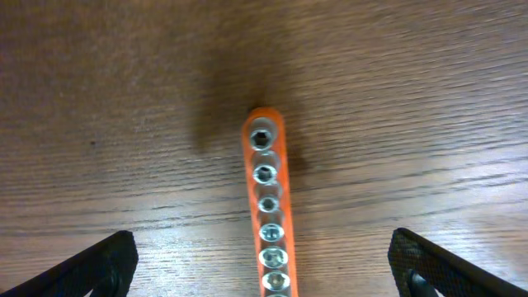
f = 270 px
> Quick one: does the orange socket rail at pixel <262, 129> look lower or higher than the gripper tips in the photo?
Higher
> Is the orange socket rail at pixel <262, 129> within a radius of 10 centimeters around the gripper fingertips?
Yes
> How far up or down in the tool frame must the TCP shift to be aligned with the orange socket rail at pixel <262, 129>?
Up: 3.8 centimeters
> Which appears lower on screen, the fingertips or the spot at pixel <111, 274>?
The spot at pixel <111, 274>
